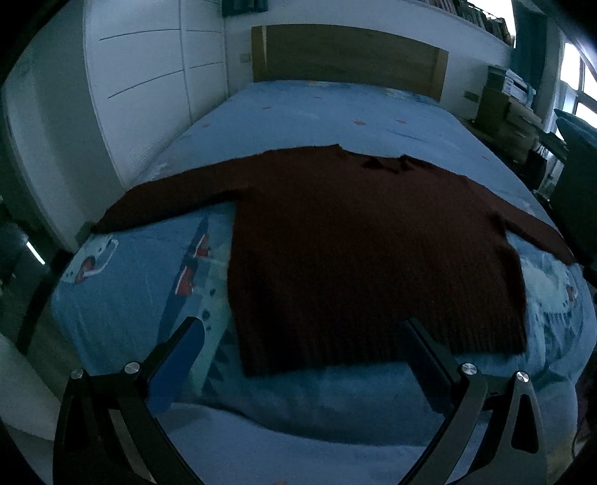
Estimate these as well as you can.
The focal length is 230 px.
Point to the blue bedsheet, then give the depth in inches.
[123, 295], 10.7 inches
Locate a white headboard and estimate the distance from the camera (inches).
The camera can't see the white headboard from here.
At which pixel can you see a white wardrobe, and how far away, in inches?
[142, 93], 29.9 inches
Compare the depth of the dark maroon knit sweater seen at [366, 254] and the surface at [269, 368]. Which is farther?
the dark maroon knit sweater seen at [366, 254]
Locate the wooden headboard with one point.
[347, 60]
